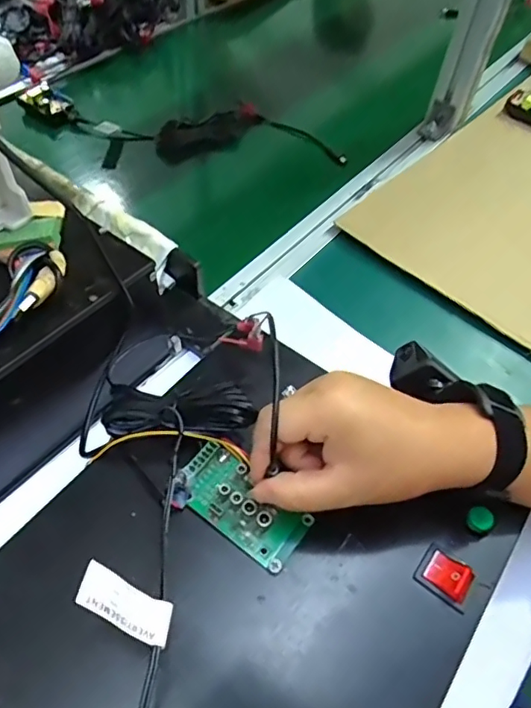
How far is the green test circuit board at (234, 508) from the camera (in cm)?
31.0
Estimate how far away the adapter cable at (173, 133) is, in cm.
63.0
